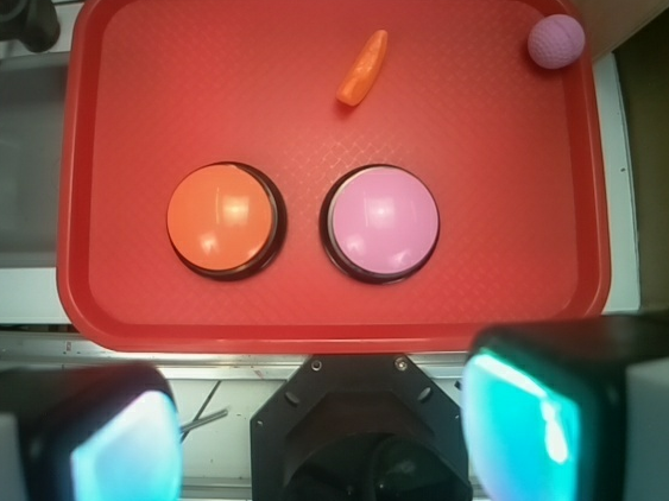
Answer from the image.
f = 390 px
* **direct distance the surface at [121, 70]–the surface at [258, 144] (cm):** 13.0
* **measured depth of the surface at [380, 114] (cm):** 30.7
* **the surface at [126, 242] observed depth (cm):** 29.4
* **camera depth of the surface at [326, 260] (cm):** 29.8
